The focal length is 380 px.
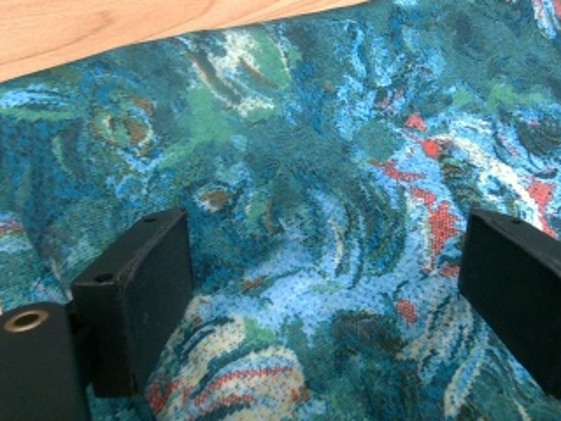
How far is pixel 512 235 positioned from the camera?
0.08 m

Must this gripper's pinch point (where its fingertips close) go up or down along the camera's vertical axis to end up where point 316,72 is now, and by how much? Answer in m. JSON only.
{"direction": "up", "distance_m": 0.055}

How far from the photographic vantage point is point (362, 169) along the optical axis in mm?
119

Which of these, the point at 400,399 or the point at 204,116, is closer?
the point at 400,399

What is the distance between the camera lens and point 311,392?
0.292 feet

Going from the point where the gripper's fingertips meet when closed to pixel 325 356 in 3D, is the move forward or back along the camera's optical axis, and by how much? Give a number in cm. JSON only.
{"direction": "back", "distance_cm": 2.0}

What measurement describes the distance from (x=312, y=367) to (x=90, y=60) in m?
0.10

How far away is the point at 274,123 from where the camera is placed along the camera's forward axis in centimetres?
11.9

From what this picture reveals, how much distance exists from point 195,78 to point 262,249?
2.24 inches

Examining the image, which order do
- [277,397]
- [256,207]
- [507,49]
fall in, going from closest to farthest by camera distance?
[277,397] < [256,207] < [507,49]

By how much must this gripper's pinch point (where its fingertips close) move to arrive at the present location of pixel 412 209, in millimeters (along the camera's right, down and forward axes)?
(28, -8, 2)

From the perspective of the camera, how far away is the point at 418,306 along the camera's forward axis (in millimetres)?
102

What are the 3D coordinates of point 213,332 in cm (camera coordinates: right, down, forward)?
(-1.6, 2.9, 9.2)

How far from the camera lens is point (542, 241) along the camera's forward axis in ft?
0.25

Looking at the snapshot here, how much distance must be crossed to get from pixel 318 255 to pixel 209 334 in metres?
0.04

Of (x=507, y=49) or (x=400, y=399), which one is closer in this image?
(x=400, y=399)

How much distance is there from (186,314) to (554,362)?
0.254 ft

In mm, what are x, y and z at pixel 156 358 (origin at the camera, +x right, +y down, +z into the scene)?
(-23, 28, 72)

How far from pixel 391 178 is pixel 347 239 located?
0.087 feet

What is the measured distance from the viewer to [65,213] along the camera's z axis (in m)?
0.09

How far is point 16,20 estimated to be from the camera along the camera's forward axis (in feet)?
0.46

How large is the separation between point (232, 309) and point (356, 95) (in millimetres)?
83

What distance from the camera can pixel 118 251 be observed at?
2.71 inches

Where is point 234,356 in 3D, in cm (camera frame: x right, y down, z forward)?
(-1.1, 3.5, 9.0)

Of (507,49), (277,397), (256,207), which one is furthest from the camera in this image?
(507,49)

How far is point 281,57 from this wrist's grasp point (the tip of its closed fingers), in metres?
0.06

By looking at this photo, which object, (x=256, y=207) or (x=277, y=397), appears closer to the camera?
(x=277, y=397)
